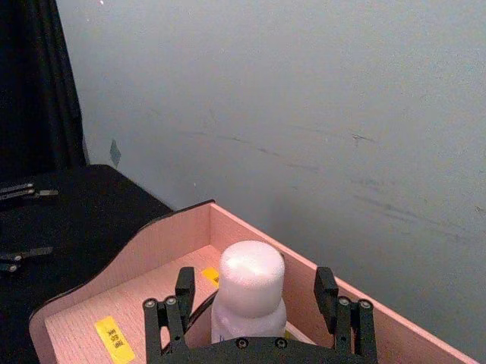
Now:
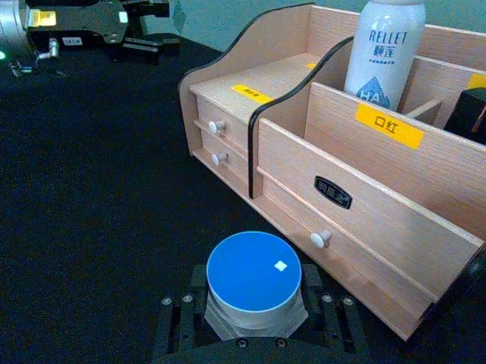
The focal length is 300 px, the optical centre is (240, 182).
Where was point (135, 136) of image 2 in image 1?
out of view
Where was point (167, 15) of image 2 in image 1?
[56, 203]
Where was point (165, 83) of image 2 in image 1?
[72, 245]
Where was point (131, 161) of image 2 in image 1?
out of view
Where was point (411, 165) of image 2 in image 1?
out of view
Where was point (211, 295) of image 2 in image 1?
out of view
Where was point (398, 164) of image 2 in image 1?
out of view
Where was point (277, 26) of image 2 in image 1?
[168, 230]
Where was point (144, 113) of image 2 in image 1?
[25, 299]
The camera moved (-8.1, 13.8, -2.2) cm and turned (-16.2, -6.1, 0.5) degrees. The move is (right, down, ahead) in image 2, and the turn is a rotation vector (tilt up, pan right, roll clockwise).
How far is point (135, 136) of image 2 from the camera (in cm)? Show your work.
Same point in image 1: out of view, so can't triangulate
Estimated depth ≈ 39.1 cm
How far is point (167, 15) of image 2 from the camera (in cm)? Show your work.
Same point in image 1: (56, 203)
Lens distortion: small
Without the rotation = (56, 203) rotated by (16.2, 6.1, -0.5) degrees = (94, 120)
Disparity in y = 120 − 15 = 105 px
Pixels from centre = 120 − 182 = -62 px
Depth = (focal length × move down − pixels from centre × move ahead) / disparity = (300 × 13.8 − (-62) × (-2.2)) / 105 = (4140 − 136.4) / 105 = 4003.6 / 105 = 38.1 cm
